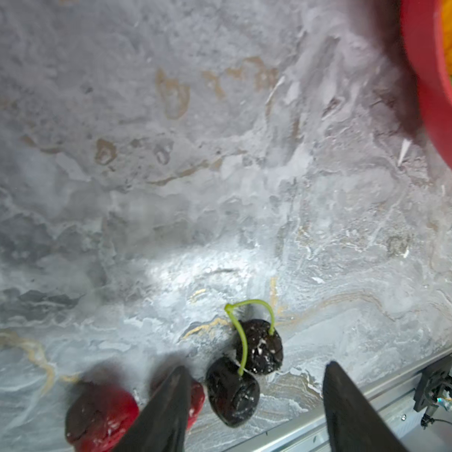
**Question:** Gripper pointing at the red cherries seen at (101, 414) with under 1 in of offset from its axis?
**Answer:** nope

